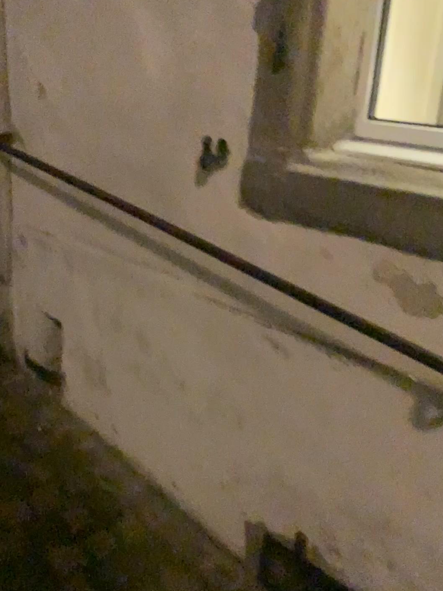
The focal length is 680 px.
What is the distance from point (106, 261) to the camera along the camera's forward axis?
1.88 metres

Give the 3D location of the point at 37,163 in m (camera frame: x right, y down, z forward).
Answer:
(-0.56, -0.40, 2.05)

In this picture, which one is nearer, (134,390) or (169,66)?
(169,66)

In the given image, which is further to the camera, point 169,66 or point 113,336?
point 113,336

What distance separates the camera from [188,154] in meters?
1.60

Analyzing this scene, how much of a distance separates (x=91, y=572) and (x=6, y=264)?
1.15 metres

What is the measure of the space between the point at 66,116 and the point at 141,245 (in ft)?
1.50

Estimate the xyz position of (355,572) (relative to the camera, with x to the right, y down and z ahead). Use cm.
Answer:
(28, 59, 143)

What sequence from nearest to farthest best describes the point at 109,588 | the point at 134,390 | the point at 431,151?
the point at 431,151 → the point at 109,588 → the point at 134,390

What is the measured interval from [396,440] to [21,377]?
139 cm

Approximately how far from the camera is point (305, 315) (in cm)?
141

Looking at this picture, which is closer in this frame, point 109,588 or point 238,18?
point 238,18

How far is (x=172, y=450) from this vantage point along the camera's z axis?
1.80 meters

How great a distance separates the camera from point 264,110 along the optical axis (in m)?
1.43

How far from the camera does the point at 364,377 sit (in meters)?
1.33

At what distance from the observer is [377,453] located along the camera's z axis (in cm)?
133

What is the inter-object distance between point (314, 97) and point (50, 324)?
3.82 feet

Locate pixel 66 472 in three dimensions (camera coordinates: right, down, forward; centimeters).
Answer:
(-44, 50, 188)

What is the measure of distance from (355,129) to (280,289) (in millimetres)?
375

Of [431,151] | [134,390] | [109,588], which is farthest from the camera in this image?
[134,390]

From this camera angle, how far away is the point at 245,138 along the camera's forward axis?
146 centimetres

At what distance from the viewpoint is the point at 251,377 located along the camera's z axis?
1.54 m

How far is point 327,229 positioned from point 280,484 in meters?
0.60
